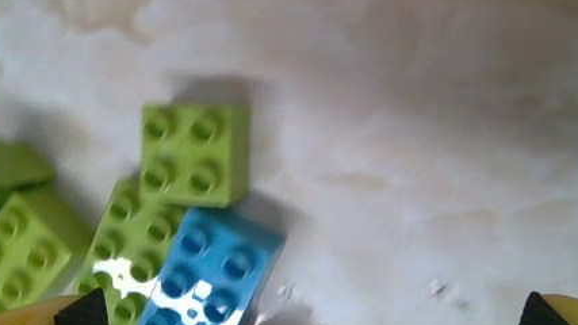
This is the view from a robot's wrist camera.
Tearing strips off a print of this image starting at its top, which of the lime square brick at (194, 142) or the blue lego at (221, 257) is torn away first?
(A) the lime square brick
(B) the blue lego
A
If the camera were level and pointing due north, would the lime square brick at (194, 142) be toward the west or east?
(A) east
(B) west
B
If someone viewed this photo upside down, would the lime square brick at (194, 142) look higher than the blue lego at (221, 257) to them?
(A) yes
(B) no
B
